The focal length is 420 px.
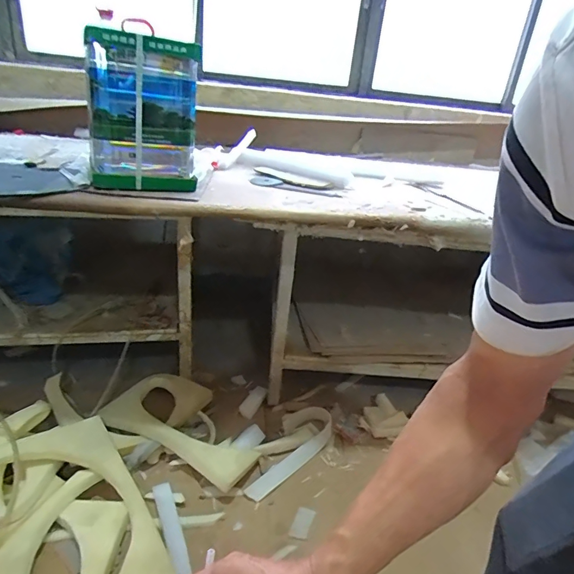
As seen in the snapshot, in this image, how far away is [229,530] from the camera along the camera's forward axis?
1128 millimetres

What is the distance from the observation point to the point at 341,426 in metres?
1.51

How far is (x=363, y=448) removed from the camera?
1.46 m

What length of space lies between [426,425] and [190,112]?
91.7 cm

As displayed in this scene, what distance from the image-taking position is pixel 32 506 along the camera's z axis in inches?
41.46

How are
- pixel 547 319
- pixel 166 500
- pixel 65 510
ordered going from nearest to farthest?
pixel 547 319
pixel 65 510
pixel 166 500

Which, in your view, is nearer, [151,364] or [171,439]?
[171,439]

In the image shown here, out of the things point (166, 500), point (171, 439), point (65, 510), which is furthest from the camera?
point (171, 439)

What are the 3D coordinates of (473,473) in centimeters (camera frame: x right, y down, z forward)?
(15.8, 15.8, 35.6)

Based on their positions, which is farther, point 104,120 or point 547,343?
point 104,120

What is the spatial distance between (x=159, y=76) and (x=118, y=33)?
0.11 metres

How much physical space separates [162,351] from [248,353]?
633mm

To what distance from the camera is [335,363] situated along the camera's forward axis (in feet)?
4.85

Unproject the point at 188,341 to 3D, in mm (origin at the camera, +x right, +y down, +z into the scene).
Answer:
(-366, 205, 1562)

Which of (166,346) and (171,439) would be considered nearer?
(171,439)

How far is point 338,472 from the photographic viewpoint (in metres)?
1.35

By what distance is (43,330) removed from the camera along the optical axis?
145.6 cm

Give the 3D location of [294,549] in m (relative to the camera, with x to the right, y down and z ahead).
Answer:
(0.019, 0.698, 1.100)

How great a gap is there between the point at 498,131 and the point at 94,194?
2305 mm

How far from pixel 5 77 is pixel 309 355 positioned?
212.6 cm

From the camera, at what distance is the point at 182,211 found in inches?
39.33

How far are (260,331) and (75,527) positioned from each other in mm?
1469

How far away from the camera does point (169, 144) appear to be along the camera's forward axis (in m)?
1.04
